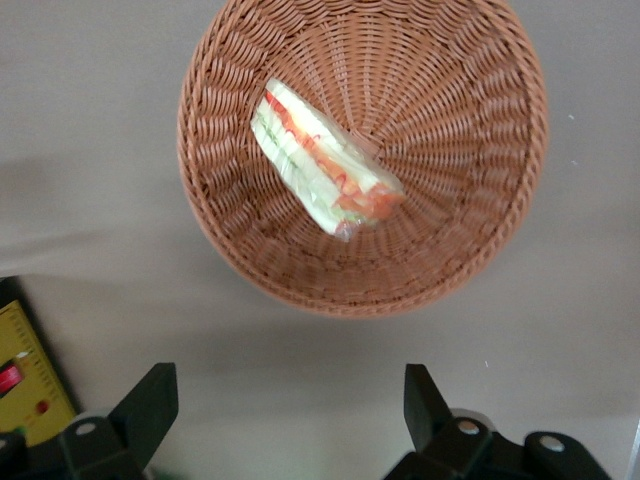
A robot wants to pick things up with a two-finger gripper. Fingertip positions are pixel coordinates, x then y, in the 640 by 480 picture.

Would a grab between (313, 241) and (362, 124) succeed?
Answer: Yes

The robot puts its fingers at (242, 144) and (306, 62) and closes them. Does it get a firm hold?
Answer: No

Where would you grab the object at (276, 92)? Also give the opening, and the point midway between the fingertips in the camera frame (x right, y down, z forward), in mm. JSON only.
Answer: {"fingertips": [[289, 217], [373, 136]], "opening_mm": 81, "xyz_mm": [5, -46, 269]}

